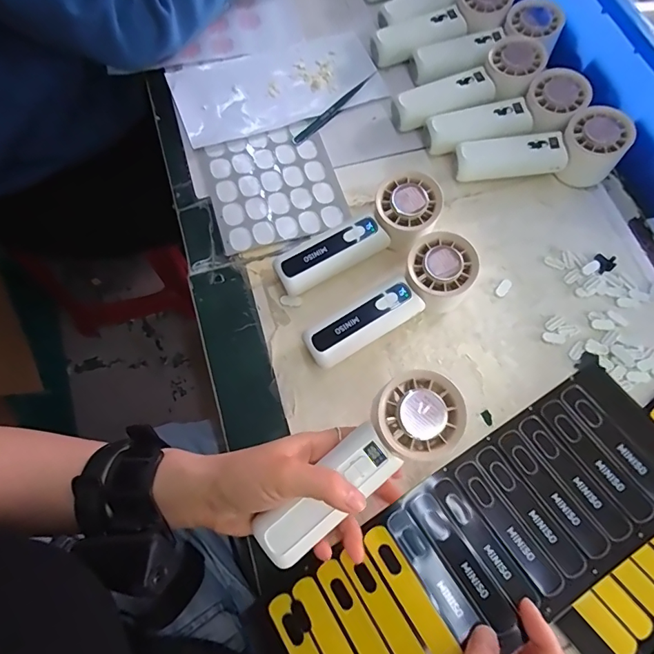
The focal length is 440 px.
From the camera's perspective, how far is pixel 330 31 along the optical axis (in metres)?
0.563

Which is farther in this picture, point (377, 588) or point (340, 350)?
point (340, 350)

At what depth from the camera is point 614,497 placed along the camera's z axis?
0.975ft

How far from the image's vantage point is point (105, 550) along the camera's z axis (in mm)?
279

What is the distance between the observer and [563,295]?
1.359 ft

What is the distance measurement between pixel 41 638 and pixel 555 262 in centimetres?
55.0

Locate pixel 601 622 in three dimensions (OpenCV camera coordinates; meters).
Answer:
(0.196, 0.211, 0.314)

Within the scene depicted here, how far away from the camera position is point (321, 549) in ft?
0.911

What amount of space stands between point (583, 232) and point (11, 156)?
2.266 feet

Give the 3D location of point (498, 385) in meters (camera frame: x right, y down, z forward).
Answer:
(0.147, 0.050, 0.377)

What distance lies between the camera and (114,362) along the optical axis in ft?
3.748

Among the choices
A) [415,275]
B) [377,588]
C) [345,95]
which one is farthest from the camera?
[345,95]

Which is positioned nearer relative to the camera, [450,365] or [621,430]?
[621,430]

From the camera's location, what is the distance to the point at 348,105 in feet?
1.631

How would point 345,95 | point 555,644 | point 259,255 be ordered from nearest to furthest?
point 555,644 < point 259,255 < point 345,95

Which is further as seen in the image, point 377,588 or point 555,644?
point 377,588

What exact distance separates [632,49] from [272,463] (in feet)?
1.720

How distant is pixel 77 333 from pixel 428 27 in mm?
1079

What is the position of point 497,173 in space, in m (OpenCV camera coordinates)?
(0.175, -0.158, 0.453)

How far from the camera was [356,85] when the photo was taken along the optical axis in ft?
1.663

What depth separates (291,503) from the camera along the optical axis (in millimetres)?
275

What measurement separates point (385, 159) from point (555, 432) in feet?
1.039

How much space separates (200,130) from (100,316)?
31.17 inches
